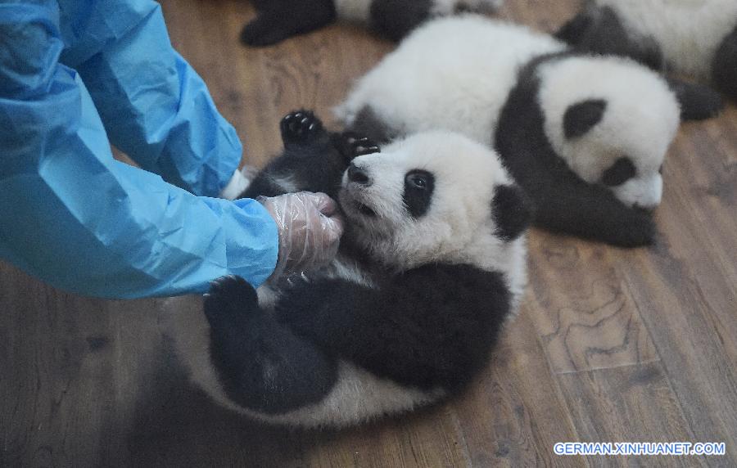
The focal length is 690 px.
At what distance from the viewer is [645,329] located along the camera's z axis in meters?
2.33

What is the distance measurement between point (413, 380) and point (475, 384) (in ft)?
1.24

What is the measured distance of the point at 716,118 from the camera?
2973mm

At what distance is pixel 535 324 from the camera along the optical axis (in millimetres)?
2340

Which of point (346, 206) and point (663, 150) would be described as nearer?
point (346, 206)

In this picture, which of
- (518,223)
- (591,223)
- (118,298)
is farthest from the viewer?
(591,223)

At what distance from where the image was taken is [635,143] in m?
2.53

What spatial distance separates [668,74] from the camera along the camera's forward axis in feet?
10.4

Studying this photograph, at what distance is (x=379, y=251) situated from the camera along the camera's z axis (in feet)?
6.88

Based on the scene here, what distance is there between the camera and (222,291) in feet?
5.65

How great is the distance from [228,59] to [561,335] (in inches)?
75.5

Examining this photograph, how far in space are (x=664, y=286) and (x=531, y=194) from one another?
57cm

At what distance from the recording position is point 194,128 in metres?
2.25

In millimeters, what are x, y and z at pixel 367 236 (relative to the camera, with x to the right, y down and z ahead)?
(-4, 9, 2125)

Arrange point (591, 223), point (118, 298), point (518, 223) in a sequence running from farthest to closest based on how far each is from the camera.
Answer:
point (591, 223) → point (518, 223) → point (118, 298)

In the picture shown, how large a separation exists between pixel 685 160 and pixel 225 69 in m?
2.01

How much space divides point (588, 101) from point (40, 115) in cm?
189

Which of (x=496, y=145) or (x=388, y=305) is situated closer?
(x=388, y=305)

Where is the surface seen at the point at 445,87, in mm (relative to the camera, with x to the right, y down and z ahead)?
(299, -565, 2670)

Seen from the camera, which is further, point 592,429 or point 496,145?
point 496,145

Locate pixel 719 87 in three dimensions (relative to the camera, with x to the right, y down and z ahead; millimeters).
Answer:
(1568, -657, 3088)

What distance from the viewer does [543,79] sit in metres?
2.68

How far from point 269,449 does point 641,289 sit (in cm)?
139
